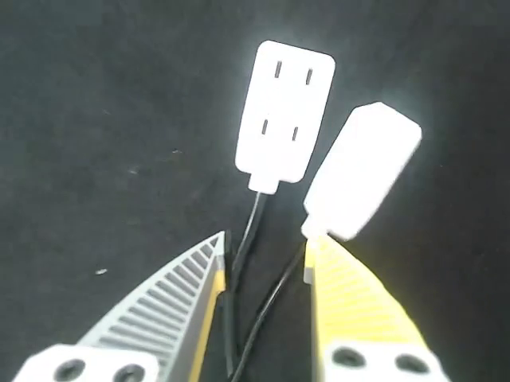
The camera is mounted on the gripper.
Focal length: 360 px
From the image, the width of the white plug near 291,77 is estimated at 3.1 centimetres.
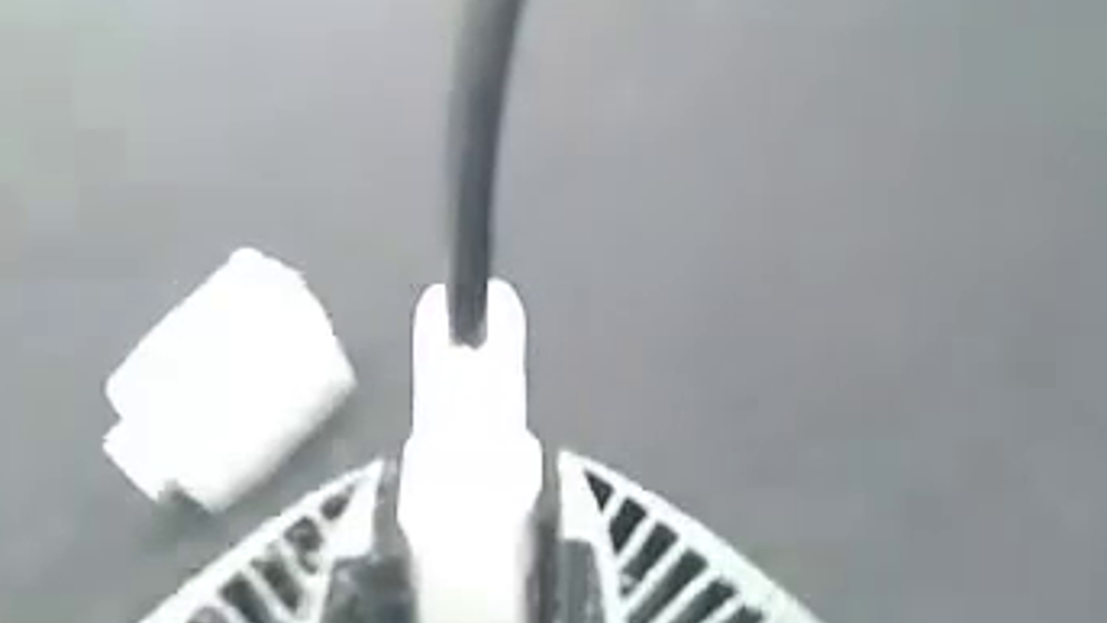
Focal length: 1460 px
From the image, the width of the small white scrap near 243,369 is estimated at 6.0 centimetres.
